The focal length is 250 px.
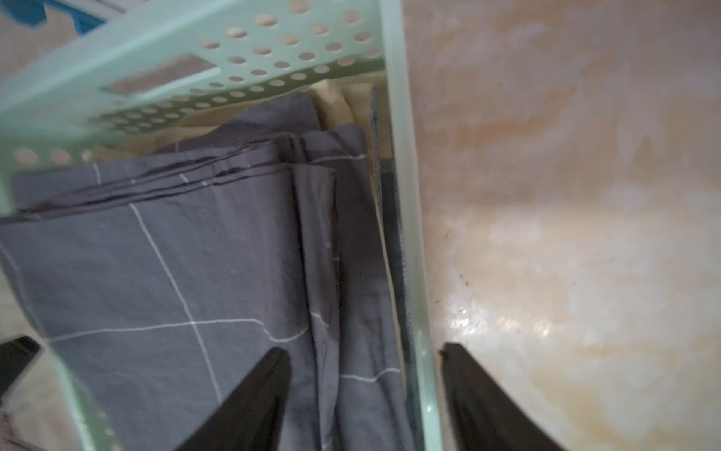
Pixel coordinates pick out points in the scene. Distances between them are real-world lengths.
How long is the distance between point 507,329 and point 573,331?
0.111 ft

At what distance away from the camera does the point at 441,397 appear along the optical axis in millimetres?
134

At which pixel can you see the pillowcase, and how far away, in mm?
(175, 273), 130 mm

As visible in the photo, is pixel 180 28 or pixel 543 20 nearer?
pixel 180 28

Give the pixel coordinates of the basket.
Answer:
[406, 233]

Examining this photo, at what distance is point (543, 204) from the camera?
14.0 centimetres

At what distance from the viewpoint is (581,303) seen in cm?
14.3

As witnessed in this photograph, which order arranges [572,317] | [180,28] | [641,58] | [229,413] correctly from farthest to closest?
[572,317]
[641,58]
[180,28]
[229,413]

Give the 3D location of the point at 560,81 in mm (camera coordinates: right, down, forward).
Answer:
(102, -67, 128)

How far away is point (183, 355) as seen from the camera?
141mm

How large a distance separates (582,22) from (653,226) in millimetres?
100

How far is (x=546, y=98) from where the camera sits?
0.131 meters

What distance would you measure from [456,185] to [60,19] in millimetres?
362

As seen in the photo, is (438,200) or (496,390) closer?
(496,390)

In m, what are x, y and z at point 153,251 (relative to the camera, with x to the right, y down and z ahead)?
(-0.106, 0.014, 0.129)

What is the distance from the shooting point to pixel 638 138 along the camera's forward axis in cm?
12.3

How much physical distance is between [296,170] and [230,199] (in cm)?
3.3

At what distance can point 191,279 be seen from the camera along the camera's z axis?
0.129m

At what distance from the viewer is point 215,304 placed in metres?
0.128
